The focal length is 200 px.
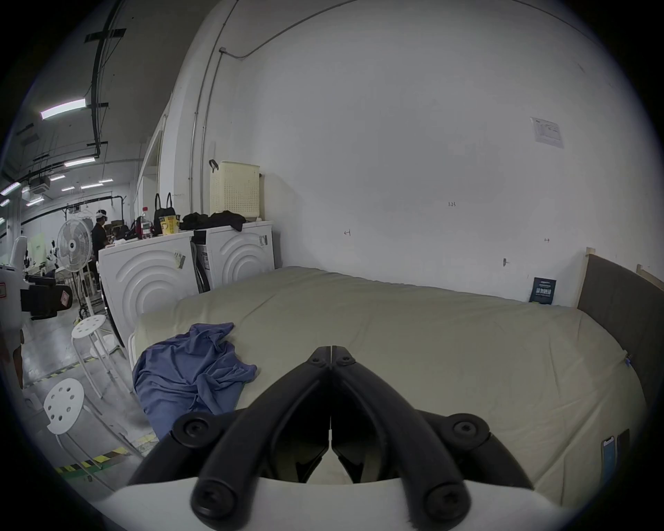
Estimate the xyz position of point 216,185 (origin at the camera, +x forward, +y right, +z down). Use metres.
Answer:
(1.270, -0.899, -0.626)

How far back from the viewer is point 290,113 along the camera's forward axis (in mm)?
1289

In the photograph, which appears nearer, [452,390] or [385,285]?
[452,390]

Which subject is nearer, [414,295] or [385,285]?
[414,295]

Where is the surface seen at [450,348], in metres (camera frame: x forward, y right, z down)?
(0.484, 0.351, 0.246)

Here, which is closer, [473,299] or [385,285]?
[473,299]

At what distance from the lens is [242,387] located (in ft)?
1.23

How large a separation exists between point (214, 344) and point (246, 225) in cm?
95.9

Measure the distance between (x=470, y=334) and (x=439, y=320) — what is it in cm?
13.4

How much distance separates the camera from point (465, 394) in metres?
0.32

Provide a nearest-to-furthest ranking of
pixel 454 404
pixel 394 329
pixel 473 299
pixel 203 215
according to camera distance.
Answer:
pixel 454 404 → pixel 394 329 → pixel 473 299 → pixel 203 215

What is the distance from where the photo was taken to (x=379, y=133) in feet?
3.32

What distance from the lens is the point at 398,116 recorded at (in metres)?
0.92

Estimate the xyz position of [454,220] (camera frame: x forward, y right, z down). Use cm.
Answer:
(91.9, 66.6, -24.5)

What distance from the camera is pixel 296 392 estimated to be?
0.07 m

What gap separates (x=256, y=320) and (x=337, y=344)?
32.3 centimetres

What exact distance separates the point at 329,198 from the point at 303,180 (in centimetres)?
27.3

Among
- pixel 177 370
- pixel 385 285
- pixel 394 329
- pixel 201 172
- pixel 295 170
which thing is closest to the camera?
pixel 177 370

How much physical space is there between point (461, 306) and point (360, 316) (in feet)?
1.50

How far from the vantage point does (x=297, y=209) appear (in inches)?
57.57

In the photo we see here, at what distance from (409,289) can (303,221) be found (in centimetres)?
91.8

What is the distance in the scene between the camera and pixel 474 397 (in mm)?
299

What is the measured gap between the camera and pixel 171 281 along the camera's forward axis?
82.8cm
